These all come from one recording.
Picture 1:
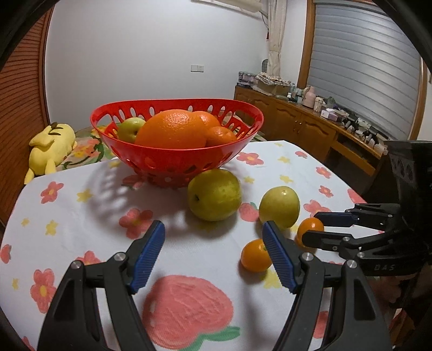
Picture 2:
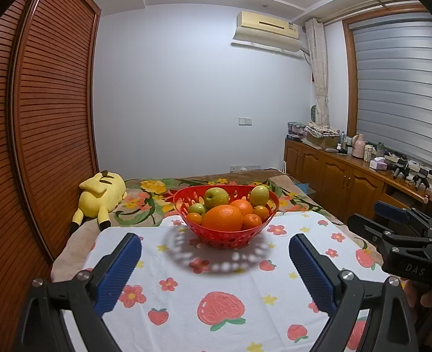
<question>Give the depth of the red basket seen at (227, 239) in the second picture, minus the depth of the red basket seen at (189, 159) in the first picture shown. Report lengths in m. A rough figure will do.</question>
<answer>0.21 m</answer>
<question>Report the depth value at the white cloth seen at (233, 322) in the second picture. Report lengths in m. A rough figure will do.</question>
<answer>0.23 m</answer>
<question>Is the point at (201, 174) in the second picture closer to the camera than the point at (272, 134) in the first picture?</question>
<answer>no</answer>
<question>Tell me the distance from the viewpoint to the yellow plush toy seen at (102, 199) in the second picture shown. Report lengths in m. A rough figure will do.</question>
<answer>0.88 m</answer>
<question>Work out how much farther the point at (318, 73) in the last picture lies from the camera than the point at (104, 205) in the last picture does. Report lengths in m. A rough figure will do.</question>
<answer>0.95 m</answer>
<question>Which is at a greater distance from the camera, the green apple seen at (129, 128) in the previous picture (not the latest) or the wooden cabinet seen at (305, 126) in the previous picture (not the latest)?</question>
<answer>the wooden cabinet</answer>
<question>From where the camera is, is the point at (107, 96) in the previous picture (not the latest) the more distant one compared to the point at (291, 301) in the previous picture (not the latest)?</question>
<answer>yes</answer>
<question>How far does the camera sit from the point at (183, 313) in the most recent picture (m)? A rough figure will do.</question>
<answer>0.25 m</answer>
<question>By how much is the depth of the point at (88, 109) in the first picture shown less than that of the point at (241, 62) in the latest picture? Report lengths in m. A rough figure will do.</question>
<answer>0.58 m</answer>
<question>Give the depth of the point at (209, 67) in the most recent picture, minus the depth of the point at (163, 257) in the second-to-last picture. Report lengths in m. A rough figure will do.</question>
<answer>1.81 m</answer>
